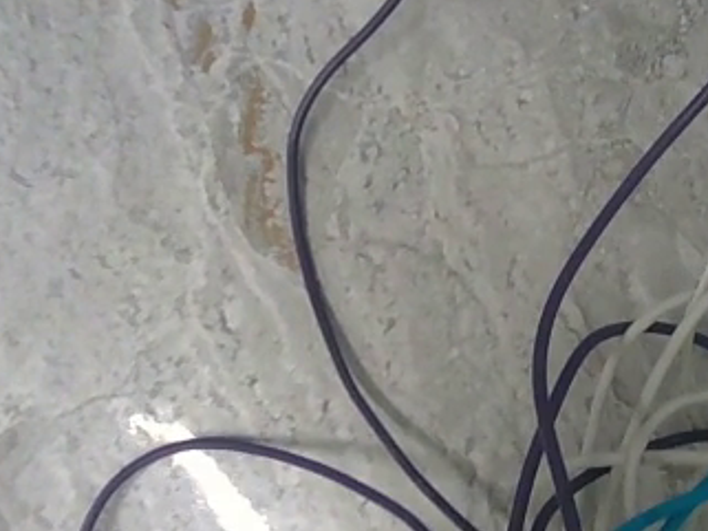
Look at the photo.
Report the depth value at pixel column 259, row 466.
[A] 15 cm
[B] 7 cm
[A]
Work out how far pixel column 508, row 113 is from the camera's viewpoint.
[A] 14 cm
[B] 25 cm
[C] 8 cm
[A]
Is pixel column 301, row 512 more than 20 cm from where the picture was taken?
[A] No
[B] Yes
[A]
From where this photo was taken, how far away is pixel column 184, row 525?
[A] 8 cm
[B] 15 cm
[B]
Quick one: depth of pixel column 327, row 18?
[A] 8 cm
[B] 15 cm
[B]
